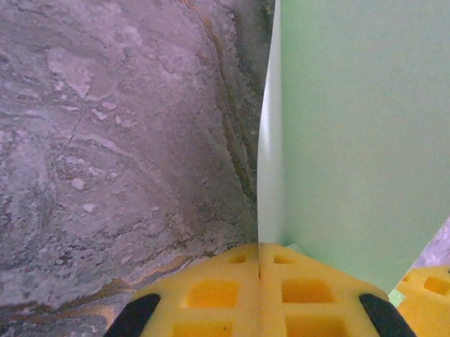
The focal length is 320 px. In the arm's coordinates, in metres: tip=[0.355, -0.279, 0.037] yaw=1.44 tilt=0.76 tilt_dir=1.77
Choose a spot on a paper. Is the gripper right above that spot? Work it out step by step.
Paper: at (371, 110)
Where the gripper would land: (219, 237)
Gap right in the image ≈ 0.033 m
Gap up in the image ≈ 0.044 m
Image right, in the arm's axes = (cos(yaw), sin(yaw)) = (cos(1.44), sin(1.44)) = (0.130, 0.991)
Image up, in the arm's axes = (-sin(yaw), cos(yaw)) = (-0.991, 0.130)
Move = gap right × image right + gap up × image up = 0.033 × (0.130, 0.991) + 0.044 × (-0.991, 0.130) = (-0.039, 0.038) m
Target = tip + move = (0.355, -0.279) + (-0.039, 0.038) = (0.316, -0.241) m
Length of the move = √((-0.039)² + 0.038²) = 0.054 m
Lined up (within 0.02 m)? 0.054 ≥ 0.02, so no
